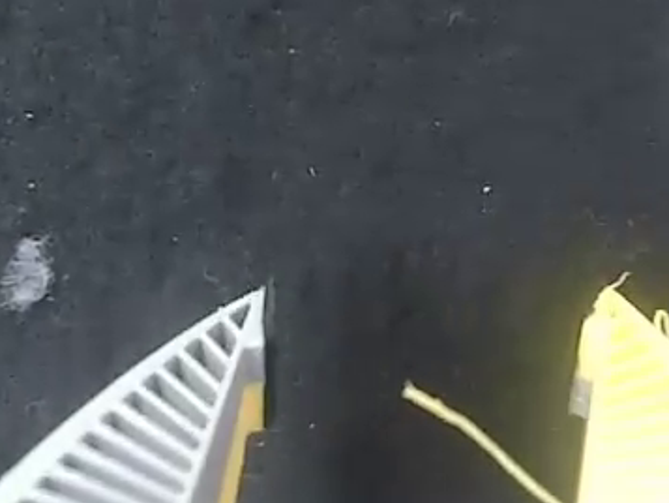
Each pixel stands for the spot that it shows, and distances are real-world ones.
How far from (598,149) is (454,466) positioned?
6.5 cm

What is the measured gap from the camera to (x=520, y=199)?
0.16 meters

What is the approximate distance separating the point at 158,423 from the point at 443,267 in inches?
2.73

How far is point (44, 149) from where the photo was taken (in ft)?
0.52

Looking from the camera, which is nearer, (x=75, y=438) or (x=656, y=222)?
(x=75, y=438)

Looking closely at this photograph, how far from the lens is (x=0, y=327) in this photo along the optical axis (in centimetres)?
15.3

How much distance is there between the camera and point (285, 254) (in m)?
0.16

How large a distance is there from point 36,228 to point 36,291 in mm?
11

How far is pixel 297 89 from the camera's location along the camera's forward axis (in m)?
0.16

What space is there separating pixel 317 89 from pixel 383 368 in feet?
0.18

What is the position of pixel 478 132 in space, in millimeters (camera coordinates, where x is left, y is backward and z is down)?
(-27, -160, -23)

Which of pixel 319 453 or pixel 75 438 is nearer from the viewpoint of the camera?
pixel 75 438

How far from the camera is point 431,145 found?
160 millimetres

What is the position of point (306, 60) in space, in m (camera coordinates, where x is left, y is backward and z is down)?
(0.005, -0.162, -0.036)

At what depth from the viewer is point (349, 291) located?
15.5 cm

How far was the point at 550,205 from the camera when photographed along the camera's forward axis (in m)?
0.16

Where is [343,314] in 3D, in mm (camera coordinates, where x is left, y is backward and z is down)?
(-2, -154, 11)

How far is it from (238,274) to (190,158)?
0.077ft

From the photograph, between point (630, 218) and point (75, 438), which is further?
point (630, 218)

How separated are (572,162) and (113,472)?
10.3cm

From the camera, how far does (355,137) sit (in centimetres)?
15.9
